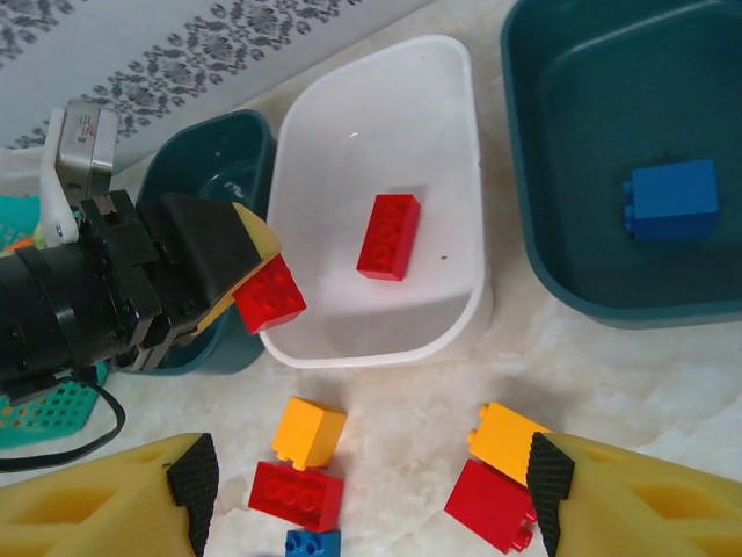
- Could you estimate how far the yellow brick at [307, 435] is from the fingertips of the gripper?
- Around 22.9 cm
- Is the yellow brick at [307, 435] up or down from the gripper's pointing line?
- Down
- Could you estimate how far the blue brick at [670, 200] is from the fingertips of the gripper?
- Around 23.6 cm
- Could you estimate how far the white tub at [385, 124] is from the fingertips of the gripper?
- Around 35.5 cm
